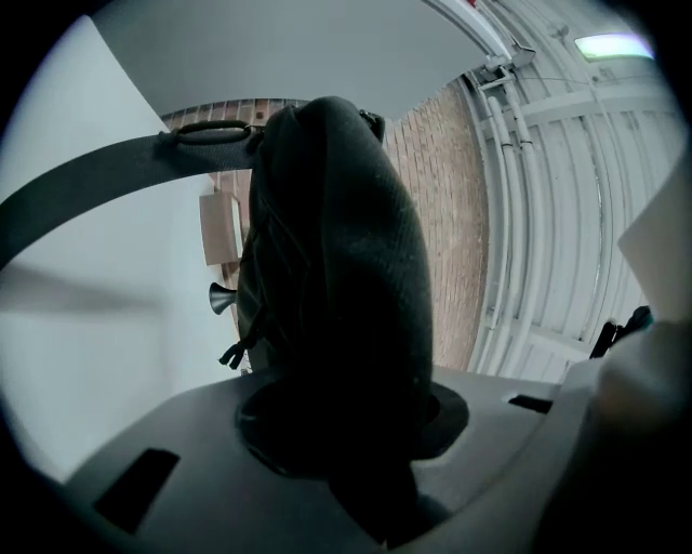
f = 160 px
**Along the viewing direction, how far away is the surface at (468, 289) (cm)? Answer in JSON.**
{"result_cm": 108.2}

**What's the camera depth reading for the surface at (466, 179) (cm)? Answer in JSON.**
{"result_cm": 89.8}

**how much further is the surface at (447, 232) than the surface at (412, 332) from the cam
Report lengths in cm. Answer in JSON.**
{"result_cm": 81.1}

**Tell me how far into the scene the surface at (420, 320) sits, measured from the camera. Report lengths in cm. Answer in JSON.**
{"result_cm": 6.6}

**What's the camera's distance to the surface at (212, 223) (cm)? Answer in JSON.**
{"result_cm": 36.5}

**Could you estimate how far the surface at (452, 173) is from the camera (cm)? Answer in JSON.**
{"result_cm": 83.3}

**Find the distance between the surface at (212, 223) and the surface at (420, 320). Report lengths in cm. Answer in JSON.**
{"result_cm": 52.8}

